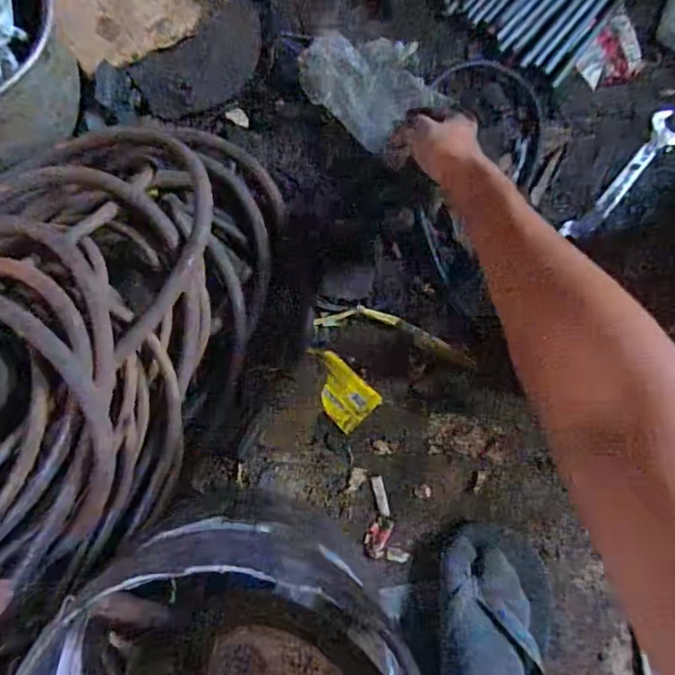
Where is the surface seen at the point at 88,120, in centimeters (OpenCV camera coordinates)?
(-27.9, -24.3, 58.7)

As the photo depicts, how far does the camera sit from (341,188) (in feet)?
2.025

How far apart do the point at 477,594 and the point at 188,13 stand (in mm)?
737

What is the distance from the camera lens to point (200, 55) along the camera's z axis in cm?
62.5

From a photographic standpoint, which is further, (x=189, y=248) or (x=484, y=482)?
(x=484, y=482)

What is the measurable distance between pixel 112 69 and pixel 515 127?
48.1cm

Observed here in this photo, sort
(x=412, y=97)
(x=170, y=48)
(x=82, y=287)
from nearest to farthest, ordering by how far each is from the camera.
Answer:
(x=82, y=287) < (x=412, y=97) < (x=170, y=48)

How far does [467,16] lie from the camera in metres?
0.664

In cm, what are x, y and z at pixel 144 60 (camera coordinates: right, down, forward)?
(-22.5, -32.3, 61.1)

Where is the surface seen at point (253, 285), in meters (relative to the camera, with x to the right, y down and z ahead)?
(-0.087, -0.055, 0.547)

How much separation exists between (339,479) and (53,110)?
0.495 m

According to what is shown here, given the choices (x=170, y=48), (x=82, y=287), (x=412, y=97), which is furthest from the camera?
(x=170, y=48)

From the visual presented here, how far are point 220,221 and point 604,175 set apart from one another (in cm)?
47.4

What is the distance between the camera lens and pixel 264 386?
0.562m

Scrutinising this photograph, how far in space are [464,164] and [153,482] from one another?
0.394 m

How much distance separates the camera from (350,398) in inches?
22.89

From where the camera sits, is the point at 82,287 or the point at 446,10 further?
the point at 446,10

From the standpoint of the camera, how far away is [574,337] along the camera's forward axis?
292mm

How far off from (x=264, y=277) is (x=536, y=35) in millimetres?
473

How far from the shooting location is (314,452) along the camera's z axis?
0.575m

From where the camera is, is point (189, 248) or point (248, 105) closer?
point (189, 248)

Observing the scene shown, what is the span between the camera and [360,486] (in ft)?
1.888

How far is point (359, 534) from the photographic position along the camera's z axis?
56.6cm
